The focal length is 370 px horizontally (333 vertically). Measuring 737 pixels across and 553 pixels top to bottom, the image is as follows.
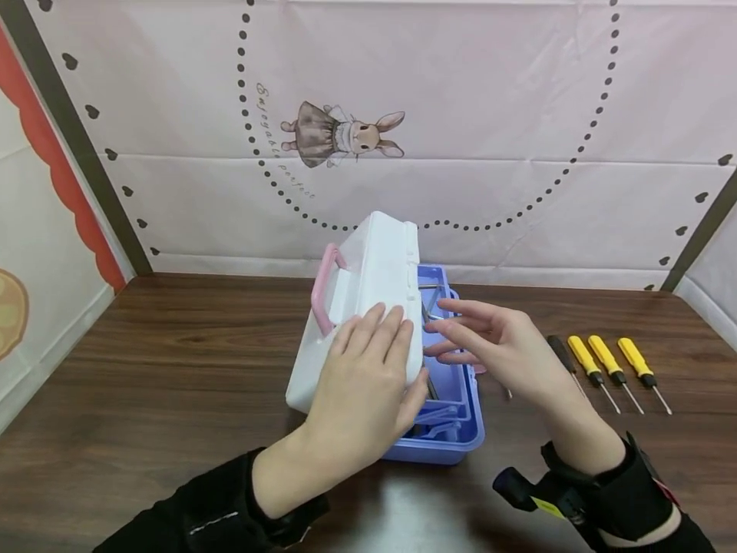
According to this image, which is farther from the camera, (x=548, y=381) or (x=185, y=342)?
(x=185, y=342)

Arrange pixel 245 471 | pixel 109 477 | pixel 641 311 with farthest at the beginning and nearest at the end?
1. pixel 641 311
2. pixel 109 477
3. pixel 245 471

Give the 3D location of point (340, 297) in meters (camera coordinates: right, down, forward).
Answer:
(-0.031, 0.025, 0.402)

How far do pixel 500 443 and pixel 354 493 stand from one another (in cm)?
18.2

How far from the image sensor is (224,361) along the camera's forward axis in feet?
1.747

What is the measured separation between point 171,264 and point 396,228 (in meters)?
0.466

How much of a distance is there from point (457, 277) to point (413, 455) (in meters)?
0.366

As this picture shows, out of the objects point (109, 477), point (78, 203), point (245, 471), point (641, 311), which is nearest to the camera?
point (245, 471)

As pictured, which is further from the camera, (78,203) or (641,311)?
(641,311)

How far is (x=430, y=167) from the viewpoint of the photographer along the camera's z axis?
0.569 metres

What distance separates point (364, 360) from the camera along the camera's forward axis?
10.49 inches

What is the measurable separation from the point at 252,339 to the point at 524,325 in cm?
41.3

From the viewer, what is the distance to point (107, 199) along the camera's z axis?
1.924ft

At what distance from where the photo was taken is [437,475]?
0.423m

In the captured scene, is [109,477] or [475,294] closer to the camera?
[109,477]

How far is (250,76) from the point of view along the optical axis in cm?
47.0

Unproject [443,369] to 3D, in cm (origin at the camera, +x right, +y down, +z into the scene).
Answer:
(7.9, 10.9, 39.8)

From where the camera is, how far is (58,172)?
50.6 centimetres

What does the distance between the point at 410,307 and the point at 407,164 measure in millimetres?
308

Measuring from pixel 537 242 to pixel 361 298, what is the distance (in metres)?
0.434

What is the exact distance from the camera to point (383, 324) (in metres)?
0.298

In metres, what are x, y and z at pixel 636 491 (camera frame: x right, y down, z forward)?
(0.180, 0.161, 0.256)

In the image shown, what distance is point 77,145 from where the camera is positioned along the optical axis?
52.6cm
